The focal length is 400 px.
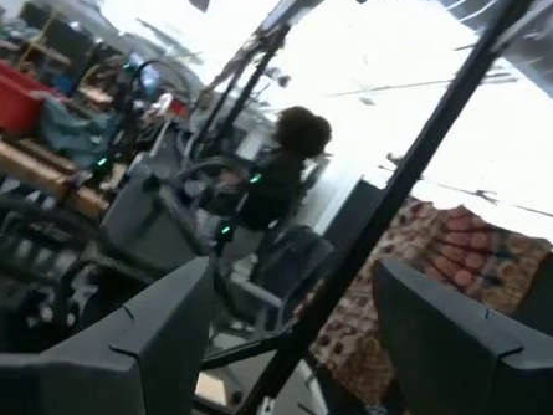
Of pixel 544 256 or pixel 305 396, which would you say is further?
pixel 305 396

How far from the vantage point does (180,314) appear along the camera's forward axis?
7.5cm

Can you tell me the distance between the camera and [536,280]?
2210 mm

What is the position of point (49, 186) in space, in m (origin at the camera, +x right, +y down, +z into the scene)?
(-0.859, -0.077, 1.479)

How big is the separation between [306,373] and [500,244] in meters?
1.79

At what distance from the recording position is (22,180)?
145.0 centimetres

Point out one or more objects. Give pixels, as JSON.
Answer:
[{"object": "person", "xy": [288, 155]}]

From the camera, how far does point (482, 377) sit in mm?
65

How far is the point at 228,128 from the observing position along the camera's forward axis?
5.878ft

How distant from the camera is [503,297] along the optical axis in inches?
89.31

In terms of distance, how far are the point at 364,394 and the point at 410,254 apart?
1.02m

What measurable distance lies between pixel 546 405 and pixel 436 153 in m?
0.66

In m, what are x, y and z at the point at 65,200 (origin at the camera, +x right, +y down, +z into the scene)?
(-0.815, -0.026, 1.515)

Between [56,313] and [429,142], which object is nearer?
[56,313]

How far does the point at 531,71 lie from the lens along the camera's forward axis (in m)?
2.50

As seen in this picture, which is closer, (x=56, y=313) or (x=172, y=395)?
(x=172, y=395)

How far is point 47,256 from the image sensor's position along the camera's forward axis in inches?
95.86

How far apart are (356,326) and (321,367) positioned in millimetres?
424
